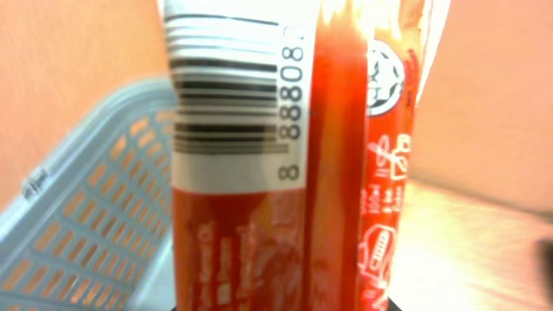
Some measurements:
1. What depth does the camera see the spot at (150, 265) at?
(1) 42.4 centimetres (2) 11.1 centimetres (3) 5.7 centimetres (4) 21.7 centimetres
(1)
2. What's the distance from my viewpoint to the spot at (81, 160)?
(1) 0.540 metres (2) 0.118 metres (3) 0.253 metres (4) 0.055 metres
(3)
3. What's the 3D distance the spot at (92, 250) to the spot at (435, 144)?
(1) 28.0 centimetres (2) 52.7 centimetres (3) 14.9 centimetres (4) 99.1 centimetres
(2)
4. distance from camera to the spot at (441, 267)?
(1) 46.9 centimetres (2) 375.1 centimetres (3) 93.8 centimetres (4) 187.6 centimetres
(1)
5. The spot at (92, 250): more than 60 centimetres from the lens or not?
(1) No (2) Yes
(1)
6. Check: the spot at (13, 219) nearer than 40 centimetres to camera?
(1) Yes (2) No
(1)
